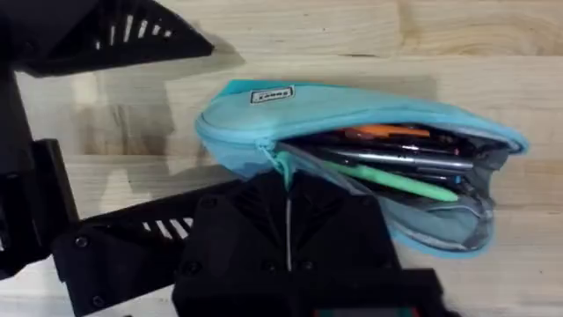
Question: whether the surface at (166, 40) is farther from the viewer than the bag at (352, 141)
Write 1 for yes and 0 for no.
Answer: 0

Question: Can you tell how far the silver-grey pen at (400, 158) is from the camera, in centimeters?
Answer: Approximately 24 cm.

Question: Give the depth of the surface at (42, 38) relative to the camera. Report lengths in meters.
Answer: Approximately 0.14 m.

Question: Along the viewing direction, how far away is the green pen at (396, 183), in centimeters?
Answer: Approximately 24 cm.

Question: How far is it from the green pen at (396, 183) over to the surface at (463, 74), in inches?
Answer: Approximately 5 in.

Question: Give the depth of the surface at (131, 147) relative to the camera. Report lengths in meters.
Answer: Approximately 0.29 m.

